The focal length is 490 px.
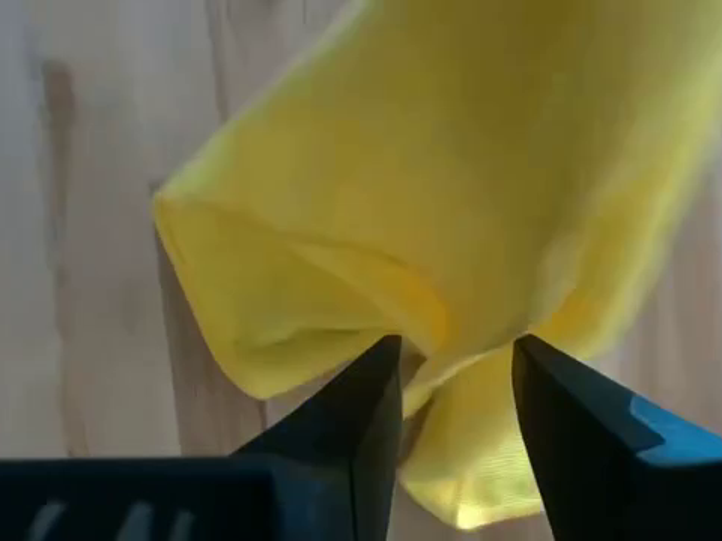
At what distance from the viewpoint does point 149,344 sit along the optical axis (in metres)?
0.255

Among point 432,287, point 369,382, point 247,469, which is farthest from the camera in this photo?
point 432,287

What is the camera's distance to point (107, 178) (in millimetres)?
256

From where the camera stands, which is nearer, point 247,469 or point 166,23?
point 247,469

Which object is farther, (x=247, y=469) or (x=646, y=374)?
(x=646, y=374)

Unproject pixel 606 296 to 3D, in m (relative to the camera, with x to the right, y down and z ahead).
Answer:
(0.129, 0.014, 0.242)

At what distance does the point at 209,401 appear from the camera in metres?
0.253

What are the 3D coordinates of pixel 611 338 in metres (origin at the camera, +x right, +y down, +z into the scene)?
(0.134, 0.037, 0.246)

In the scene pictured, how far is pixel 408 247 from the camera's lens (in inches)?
9.48

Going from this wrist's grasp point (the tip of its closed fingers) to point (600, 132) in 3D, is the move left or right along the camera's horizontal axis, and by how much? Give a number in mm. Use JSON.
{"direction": "right", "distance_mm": 98}

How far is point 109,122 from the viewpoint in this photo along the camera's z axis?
0.256 m

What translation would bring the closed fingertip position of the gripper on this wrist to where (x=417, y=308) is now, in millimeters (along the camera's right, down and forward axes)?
(6, 0, 132)

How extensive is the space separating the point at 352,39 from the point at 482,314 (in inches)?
5.99

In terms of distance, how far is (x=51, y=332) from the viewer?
256mm

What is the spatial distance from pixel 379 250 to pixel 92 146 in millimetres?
152

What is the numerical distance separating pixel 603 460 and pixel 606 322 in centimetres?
20.6

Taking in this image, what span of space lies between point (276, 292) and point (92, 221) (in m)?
0.098

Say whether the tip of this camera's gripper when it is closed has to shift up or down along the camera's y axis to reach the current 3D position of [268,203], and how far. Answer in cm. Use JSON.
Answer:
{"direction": "up", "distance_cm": 5.2}

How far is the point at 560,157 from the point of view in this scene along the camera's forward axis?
23.3cm

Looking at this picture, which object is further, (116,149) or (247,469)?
(116,149)

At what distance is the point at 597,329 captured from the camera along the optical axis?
0.796 feet

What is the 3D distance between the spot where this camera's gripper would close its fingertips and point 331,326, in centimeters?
14.3

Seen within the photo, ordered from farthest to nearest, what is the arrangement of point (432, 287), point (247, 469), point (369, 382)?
point (432, 287)
point (369, 382)
point (247, 469)

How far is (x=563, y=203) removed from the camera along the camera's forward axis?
0.760 ft

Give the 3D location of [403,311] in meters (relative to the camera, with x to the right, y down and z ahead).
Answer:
(0.022, 0.020, 0.239)

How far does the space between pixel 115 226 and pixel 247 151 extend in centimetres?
7.6
